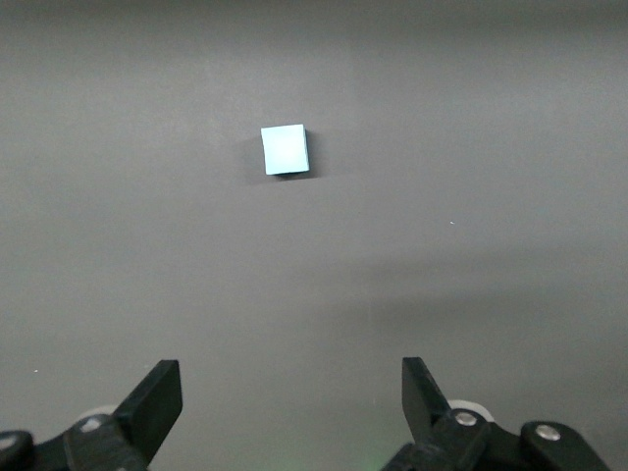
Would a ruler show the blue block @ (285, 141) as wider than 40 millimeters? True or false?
true
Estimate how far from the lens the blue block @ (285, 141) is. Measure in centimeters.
51.5
